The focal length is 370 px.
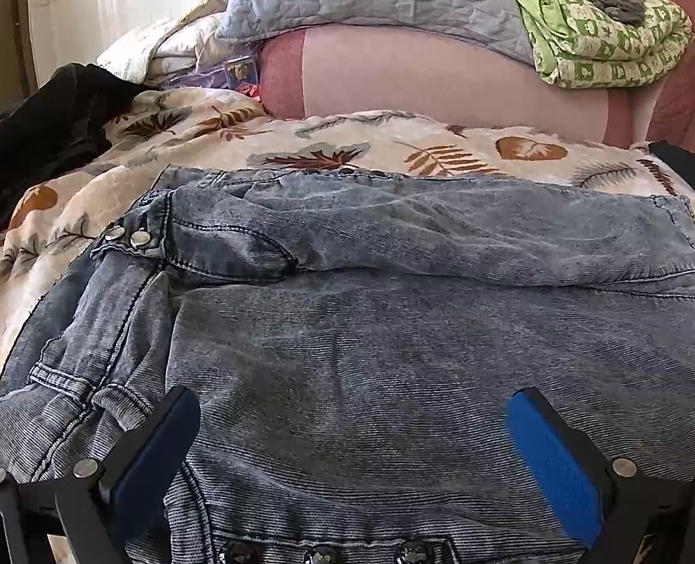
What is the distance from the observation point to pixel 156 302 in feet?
0.568

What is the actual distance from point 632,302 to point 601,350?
65mm

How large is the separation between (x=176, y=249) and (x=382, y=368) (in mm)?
149

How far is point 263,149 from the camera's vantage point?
441mm

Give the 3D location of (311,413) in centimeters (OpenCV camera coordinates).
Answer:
(-1.5, 5.5, 14.4)

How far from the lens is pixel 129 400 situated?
0.128 m

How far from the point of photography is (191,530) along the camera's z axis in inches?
3.80

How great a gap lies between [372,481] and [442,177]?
0.293 m

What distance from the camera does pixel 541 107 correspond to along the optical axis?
558 millimetres

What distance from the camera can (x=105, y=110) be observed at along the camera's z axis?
539 mm

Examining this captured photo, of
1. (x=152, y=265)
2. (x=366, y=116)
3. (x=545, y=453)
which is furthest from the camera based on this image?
(x=366, y=116)

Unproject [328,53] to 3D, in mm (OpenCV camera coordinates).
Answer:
(-36, -412, 563)

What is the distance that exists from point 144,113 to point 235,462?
26.98 inches

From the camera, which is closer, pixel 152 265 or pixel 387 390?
pixel 387 390

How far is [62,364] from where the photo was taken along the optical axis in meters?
0.146

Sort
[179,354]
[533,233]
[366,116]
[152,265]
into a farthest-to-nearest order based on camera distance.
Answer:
[366,116] → [533,233] → [152,265] → [179,354]

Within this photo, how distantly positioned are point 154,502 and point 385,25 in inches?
28.26

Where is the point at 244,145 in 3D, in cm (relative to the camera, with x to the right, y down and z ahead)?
(-13.9, -18.5, 45.7)

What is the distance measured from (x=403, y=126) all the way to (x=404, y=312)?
0.406 m

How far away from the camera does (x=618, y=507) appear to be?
0.154 ft

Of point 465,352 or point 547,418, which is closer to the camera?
point 547,418

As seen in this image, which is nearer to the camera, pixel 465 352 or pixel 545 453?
pixel 545 453

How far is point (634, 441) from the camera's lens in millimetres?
122
